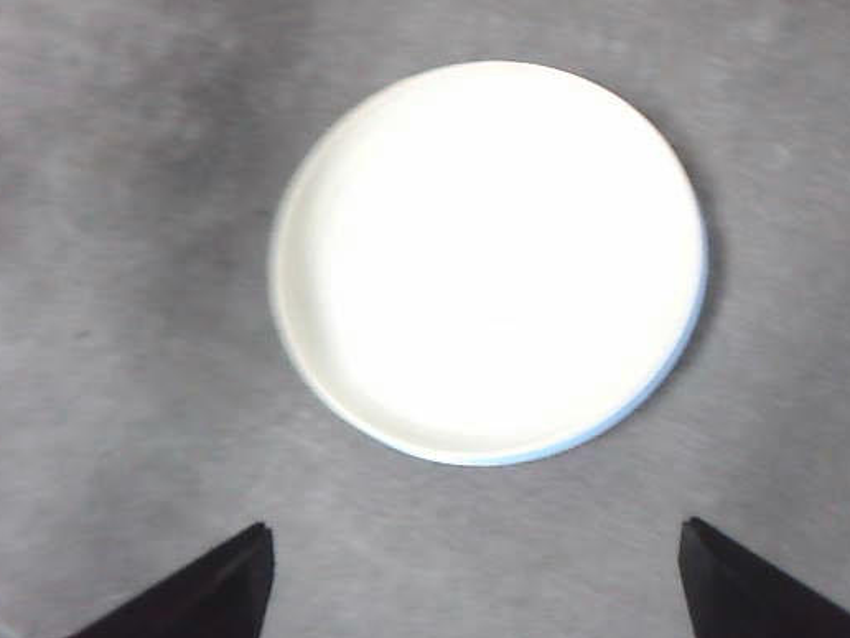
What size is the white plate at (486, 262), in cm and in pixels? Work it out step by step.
Physical span ≈ 21.2 cm
Edges: (281, 332), (692, 195)
Span in the image = √((692 − 281)² + (332 − 195)²) = 433 px
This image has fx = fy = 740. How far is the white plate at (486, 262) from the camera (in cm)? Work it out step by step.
Depth = focal length × physical span ÷ span in the image = 740 × 21.2 ÷ 433 = 36.2 cm
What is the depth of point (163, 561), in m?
0.372
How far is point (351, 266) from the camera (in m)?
0.392
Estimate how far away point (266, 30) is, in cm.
46.0
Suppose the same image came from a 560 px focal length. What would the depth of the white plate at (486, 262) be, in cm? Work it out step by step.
Depth = focal length × physical span ÷ span in the image = 560 × 21.2 ÷ 433 = 27.4 cm
